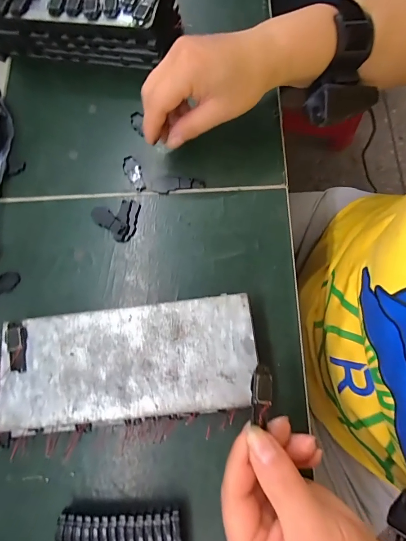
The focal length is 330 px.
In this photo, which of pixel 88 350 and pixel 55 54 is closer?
pixel 88 350

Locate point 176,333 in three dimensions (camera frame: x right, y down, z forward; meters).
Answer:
(-0.021, 0.046, 0.256)

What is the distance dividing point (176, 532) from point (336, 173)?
43.13 inches

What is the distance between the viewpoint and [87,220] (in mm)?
306

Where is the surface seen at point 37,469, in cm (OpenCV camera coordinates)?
(-13.1, 15.4, 27.4)

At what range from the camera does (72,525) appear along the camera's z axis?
0.815ft

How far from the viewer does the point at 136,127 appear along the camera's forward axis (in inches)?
12.62

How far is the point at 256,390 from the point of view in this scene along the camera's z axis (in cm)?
20.9

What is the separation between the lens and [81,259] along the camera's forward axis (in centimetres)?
30.0

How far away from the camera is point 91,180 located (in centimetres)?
31.5

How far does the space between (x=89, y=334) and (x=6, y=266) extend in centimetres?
12.0

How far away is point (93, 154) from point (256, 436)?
11.14 inches

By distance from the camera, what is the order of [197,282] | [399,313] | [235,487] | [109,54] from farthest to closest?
[109,54]
[197,282]
[399,313]
[235,487]

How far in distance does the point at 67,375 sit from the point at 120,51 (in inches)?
12.14

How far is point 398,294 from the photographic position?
0.240m

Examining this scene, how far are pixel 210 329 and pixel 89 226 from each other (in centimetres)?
15.1

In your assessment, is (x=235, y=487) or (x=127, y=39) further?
(x=127, y=39)

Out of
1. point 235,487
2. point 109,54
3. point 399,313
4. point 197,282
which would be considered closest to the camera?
point 235,487

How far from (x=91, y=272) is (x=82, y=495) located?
0.170 m

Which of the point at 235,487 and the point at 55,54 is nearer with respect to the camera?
the point at 235,487

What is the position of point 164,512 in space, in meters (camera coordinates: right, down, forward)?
(-0.027, 0.168, 0.249)

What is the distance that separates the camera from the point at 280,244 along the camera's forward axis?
28.8cm

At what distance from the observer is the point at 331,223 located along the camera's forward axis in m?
0.473
